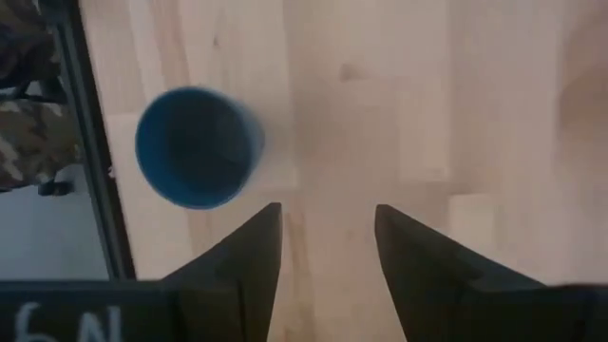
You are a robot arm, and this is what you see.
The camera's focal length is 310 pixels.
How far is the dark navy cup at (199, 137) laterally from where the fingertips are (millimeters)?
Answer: left: 105
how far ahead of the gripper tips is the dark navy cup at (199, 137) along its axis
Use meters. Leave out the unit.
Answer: 0.177
